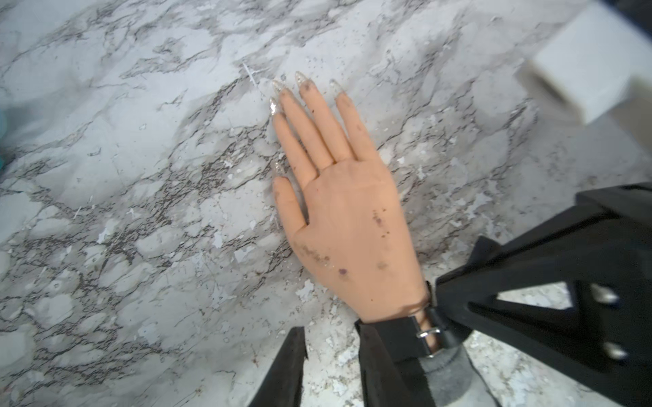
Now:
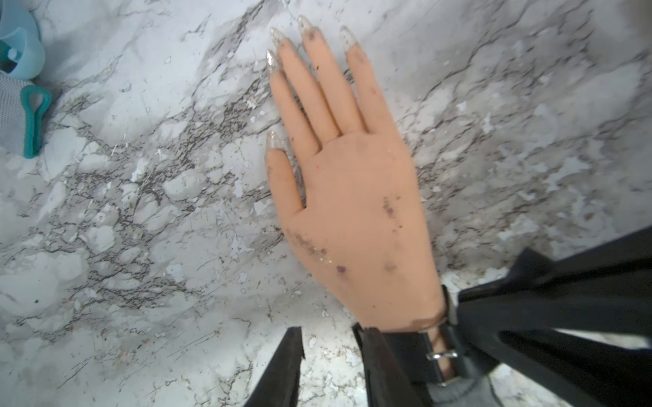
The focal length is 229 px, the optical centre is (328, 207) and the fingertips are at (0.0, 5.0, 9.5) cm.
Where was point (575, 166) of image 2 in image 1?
[482, 199]
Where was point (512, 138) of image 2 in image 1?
[439, 181]
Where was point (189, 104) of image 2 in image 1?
[165, 166]
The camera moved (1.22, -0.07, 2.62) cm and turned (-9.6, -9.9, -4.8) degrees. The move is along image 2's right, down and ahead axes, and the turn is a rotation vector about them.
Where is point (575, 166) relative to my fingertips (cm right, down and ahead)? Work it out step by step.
In image 1: (482, 199)
Lens distortion: small
With the camera's turn undone = (482, 199) rotated by (9.6, 9.9, 4.8) degrees = (553, 173)
Disparity in x = 553 - 575 = -22 px
Pixels from centre = 553 - 328 = 225 px
Depth = (focal length * move right - pixels from centre * move ahead) / disparity = (229 * 1.22 - 225 * 2.62) / (-22) = (279.38 - 589.5) / (-22) = -310.12 / (-22) = 14.1 cm
Right of the camera = (x - centre x) * depth / focal length = (575 - 328) * 14.1 / 229 = 15.2 cm
Down from the camera = (y - centre y) * depth / focal length = (166 - 207) * 14.1 / 229 = -2.5 cm
From the fingertips = (right, down, depth) - fingertips = (15.2, -2.5, 14.1) - (0.0, 5.0, 9.5) = (15.2, -7.5, 4.6) cm
Between the fingers? no
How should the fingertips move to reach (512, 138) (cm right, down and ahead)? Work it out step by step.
In image 1: (439, 181)
Lens distortion: small, but non-square pixels can throw off triangulation
Depth ~ 14.7 cm
Right of the camera ~ 11.8 cm
Down from the camera ~ -4.2 cm
From the fingertips = (right, down, depth) - fingertips = (11.8, -4.2, 14.7) - (0.0, 5.0, 9.5) = (11.8, -9.2, 5.2) cm
Between the fingers? no
